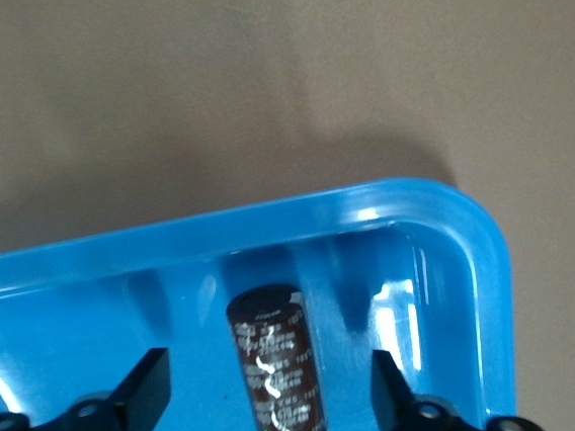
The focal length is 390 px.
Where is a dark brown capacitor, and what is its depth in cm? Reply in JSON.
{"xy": [276, 369], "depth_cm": 13.8}
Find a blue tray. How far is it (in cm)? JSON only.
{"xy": [443, 212], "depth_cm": 11.7}
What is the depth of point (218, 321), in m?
0.163
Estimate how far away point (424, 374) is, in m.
0.170
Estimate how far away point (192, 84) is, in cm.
13.8
